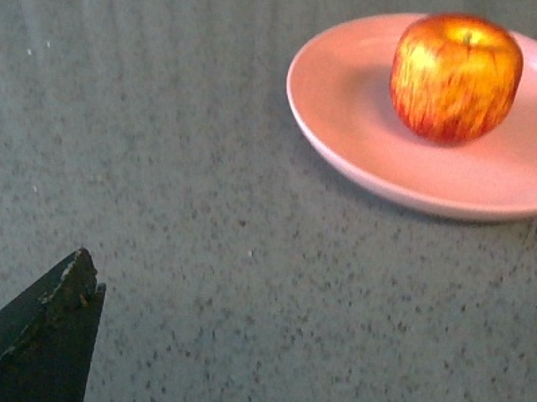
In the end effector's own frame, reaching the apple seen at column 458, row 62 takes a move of 9.2 cm to the right, 3.2 cm down and 18.2 cm forward.
